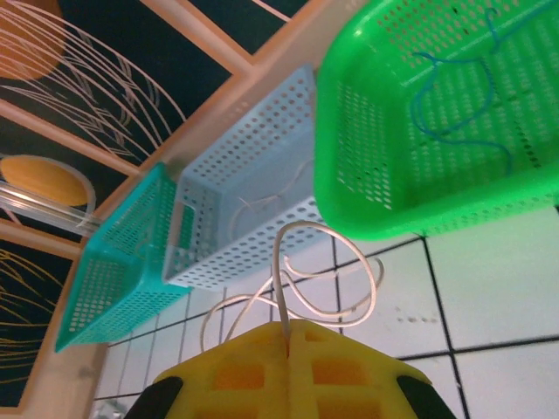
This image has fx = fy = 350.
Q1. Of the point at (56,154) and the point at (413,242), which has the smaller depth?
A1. the point at (413,242)

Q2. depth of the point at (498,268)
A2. 26.0 cm

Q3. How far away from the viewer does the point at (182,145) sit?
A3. 64.5 cm

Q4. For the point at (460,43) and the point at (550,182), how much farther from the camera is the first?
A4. 17.8 cm

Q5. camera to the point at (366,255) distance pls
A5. 35.2 cm

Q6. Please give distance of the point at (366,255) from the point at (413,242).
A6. 5.1 cm

